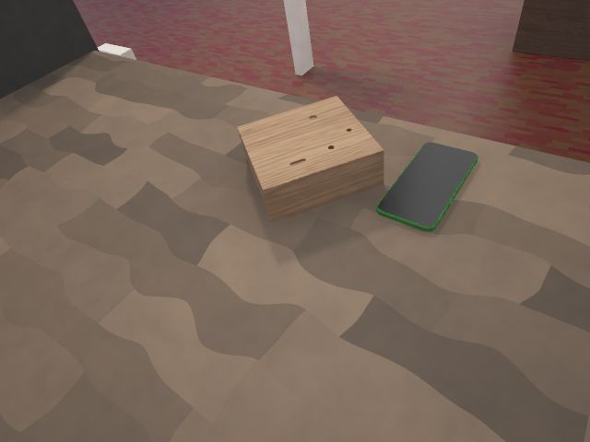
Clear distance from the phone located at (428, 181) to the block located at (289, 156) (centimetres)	1.3 cm
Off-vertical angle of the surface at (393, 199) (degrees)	90°
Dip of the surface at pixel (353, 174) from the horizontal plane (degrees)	90°
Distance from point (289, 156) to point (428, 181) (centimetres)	17.8 cm
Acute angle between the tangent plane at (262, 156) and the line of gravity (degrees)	90°
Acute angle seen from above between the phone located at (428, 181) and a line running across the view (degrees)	54°
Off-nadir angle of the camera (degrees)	44°
